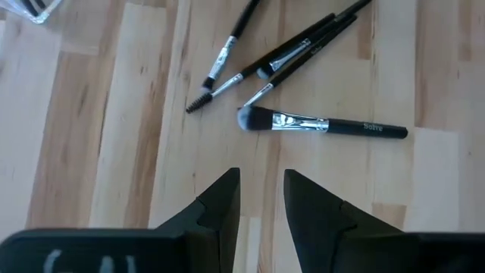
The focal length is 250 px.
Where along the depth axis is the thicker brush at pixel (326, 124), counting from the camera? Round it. Roughly 20 centimeters
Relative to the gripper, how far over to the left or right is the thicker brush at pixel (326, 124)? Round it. 6 centimeters right
